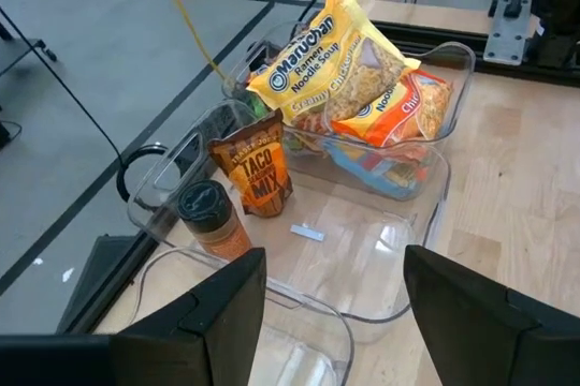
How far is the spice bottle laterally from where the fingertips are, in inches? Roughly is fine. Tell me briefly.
3 inches left or so.
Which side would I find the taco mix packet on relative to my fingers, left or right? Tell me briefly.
My answer: left.
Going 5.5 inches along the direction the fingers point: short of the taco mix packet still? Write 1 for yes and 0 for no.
1
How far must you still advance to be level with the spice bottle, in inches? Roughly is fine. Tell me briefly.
7 inches forward.
